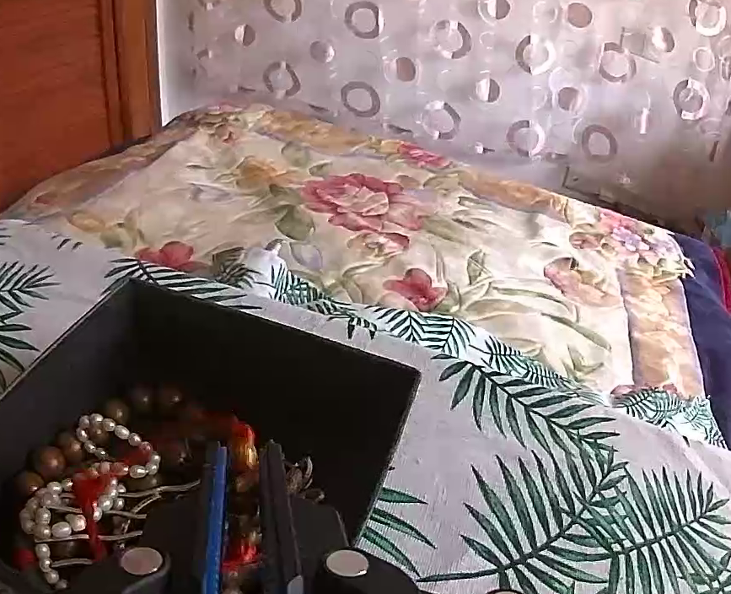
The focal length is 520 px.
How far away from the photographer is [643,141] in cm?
170.3

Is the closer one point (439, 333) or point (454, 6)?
point (439, 333)

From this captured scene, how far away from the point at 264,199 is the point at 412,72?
3.718 ft

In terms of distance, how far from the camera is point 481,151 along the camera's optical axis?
6.359ft

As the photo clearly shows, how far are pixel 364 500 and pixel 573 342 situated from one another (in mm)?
720

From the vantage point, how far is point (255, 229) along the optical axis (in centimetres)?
89.6

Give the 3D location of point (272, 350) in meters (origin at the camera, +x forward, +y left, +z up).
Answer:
(0.193, 0.035, -0.020)

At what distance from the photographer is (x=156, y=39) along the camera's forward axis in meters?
1.944

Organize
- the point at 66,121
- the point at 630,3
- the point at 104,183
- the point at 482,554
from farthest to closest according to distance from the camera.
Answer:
the point at 630,3 → the point at 66,121 → the point at 104,183 → the point at 482,554

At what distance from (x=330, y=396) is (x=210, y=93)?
217.2cm

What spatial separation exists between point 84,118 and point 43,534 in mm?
1190

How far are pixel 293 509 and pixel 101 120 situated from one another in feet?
4.243

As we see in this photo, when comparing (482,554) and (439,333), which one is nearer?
(482,554)

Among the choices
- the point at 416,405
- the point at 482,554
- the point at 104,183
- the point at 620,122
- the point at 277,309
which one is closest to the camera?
the point at 482,554

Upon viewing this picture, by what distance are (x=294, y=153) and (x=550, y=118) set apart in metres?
1.103

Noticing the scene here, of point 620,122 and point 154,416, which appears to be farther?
point 620,122

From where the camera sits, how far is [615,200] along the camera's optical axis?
1833 mm

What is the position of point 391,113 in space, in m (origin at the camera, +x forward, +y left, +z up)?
(1.947, -0.126, 0.710)

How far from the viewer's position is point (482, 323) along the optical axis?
780mm

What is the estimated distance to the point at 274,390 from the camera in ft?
0.651

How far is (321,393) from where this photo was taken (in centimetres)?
19.3

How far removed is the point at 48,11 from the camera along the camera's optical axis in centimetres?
82.8

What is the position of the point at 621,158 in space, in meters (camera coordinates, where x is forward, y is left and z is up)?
(1.766, -1.002, 0.525)
